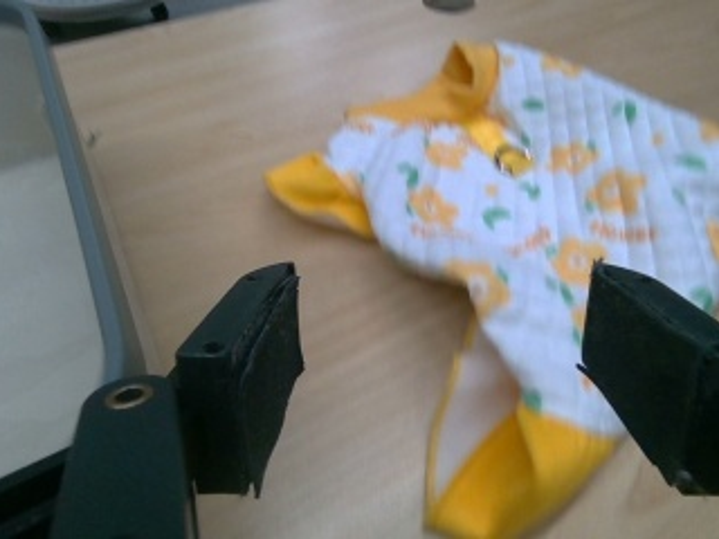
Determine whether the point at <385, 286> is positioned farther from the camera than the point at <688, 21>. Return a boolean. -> False
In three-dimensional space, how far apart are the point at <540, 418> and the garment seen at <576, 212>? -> 5.0 inches.
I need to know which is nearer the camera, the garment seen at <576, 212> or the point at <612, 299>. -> The point at <612, 299>.
